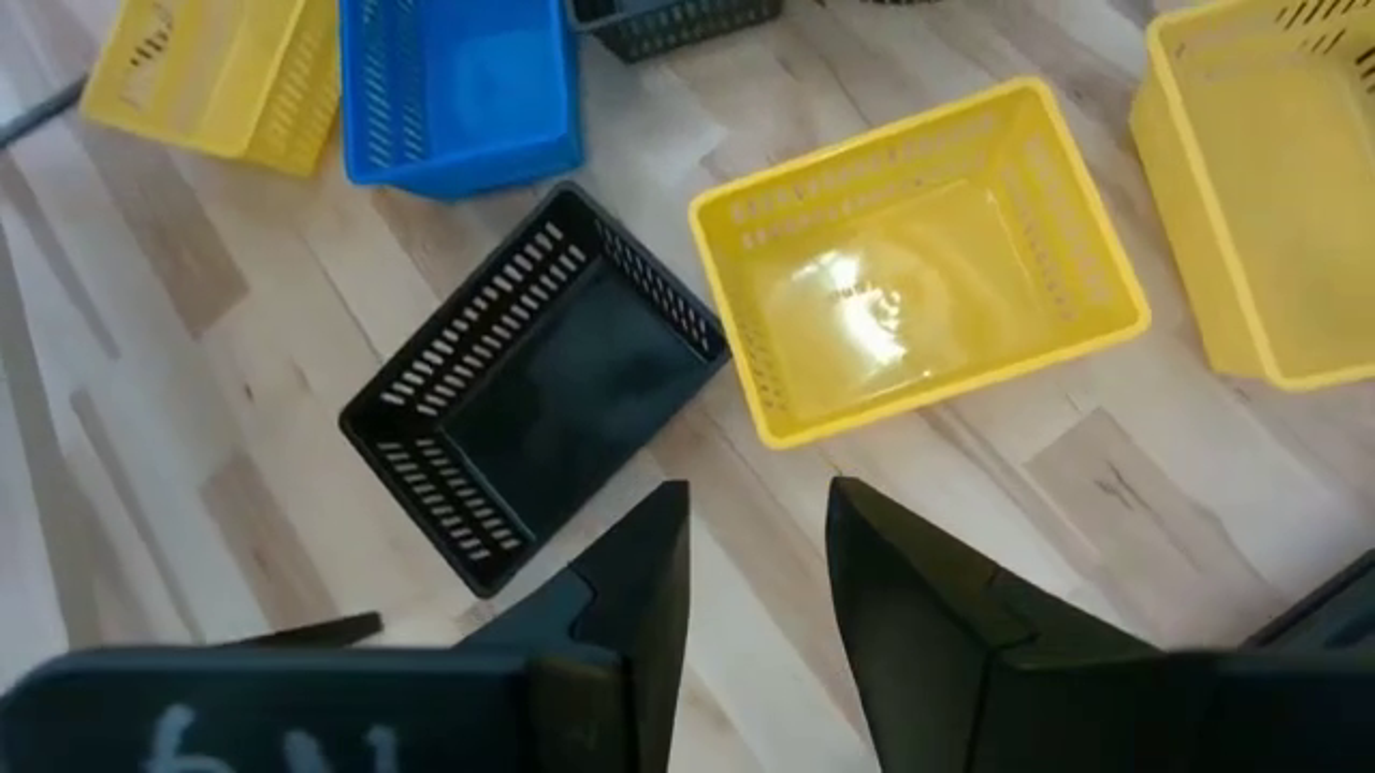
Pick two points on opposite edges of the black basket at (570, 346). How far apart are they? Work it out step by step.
True size ~ 11.2 cm
Edges: (445, 305), (614, 474)
Size in pixels = sqrt((614 - 445)**2 + (474 - 305)**2) = 239 px
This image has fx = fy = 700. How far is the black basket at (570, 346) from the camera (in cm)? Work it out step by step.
Depth = focal length * true size / size in pixels = 700 * 11.2 / 239 = 32.8 cm
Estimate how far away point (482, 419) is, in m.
0.36
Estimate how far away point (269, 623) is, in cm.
36.9
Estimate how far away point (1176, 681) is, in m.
0.04
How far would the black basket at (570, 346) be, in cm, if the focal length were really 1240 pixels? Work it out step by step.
Depth = focal length * true size / size in pixels = 1240 * 11.2 / 239 = 58.1 cm
